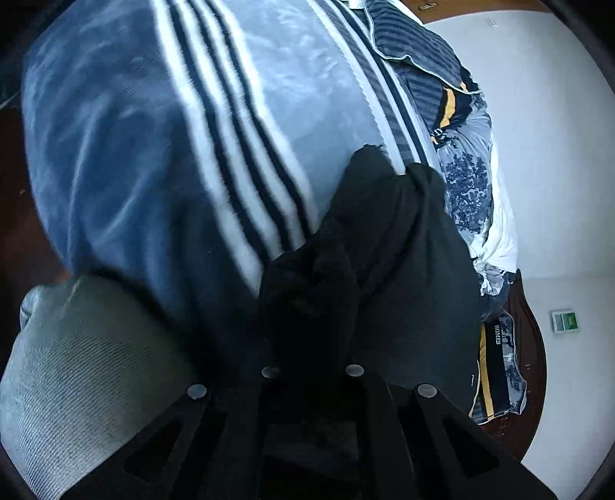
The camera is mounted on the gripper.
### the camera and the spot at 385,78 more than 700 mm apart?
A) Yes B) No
B

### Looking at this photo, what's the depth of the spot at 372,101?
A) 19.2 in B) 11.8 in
B

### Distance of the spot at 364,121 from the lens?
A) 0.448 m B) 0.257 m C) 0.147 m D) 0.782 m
B

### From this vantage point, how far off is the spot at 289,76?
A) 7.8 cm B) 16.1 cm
B

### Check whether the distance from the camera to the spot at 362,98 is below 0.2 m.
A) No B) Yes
A

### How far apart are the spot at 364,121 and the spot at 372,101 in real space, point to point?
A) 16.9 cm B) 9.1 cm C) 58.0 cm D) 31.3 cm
B

